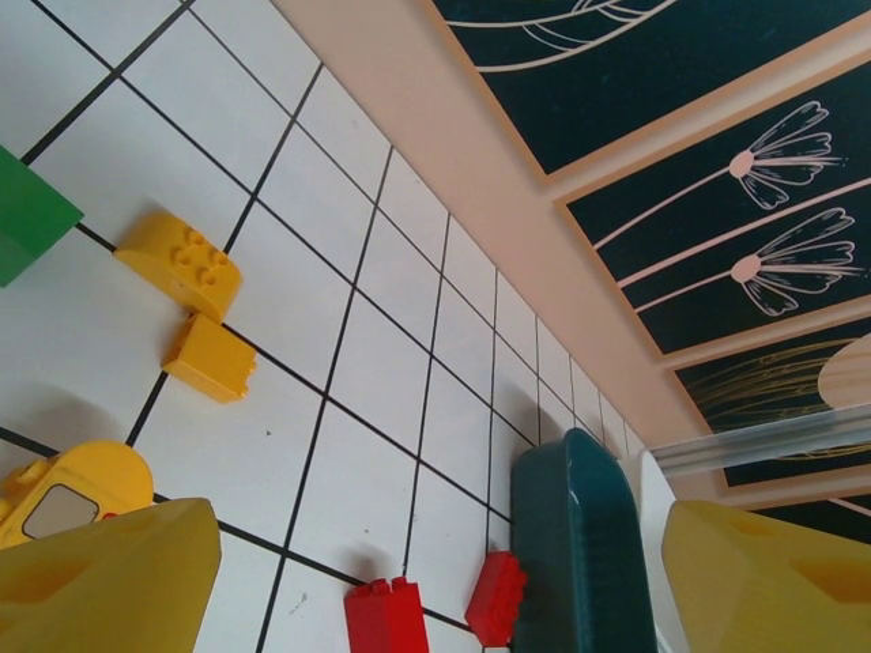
(1) If the arm carries something sideways from the green brick @ <37, 214> to the red lego @ <383, 612>, which direction does it move across the picture, right or left?
Solution: Right
(2) If the green brick @ <37, 214> were slid sideways to the nearer side edge of the photo, which edge would it reach, left or right?
Solution: Left
(3) Suppose the wrist-camera picture is spun 180 degrees. Of the green brick @ <37, 214> or the red lego @ <383, 612>, which ends up closer to the image's bottom?
Solution: The green brick
(4) If this image loads line by line from the top down, which of the green brick @ <37, 214> or the red lego @ <383, 612> appears on screen first?
Solution: The green brick
